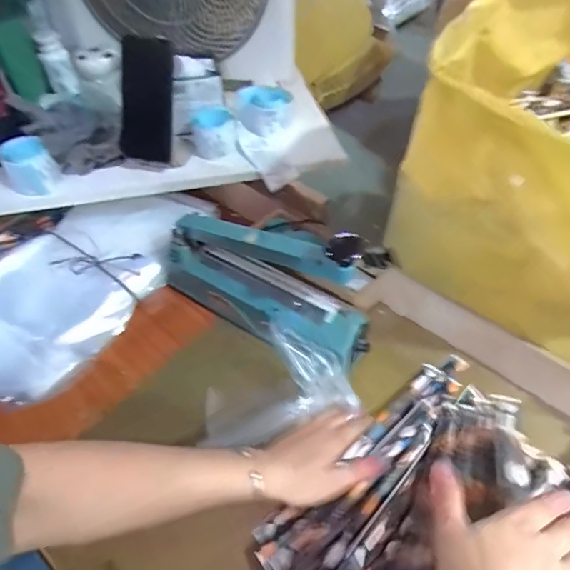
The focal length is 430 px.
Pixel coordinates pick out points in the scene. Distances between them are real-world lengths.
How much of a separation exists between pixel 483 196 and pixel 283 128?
0.371 metres

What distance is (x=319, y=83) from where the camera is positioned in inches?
58.38

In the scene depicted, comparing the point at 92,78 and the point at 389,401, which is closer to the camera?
the point at 389,401

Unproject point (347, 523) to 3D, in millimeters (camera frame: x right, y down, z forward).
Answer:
(61, 233, 421)

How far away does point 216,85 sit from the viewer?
701 millimetres

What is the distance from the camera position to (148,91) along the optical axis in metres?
0.763

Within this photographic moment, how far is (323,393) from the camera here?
49.5 centimetres

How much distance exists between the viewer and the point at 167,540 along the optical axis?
0.442 metres

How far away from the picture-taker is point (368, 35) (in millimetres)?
1718

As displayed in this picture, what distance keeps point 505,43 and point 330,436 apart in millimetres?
496

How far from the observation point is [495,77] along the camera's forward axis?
1.788 feet

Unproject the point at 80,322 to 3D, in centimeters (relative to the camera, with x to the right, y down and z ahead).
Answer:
(-27.4, 5.0, 57.6)

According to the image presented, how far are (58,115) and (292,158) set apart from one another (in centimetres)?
34.4

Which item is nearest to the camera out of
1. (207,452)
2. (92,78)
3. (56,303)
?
(207,452)

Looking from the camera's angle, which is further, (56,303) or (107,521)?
(56,303)

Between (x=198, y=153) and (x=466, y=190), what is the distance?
40.6cm

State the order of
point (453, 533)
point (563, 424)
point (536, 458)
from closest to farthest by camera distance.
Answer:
point (453, 533)
point (536, 458)
point (563, 424)

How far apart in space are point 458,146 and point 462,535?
338 millimetres

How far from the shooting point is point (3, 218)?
0.648 metres

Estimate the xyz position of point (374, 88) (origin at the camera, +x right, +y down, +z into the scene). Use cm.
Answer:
(37.5, -82.4, 180.4)

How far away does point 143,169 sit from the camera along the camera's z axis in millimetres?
647

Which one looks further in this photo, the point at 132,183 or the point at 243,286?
the point at 132,183

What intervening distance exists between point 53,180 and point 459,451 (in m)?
0.648
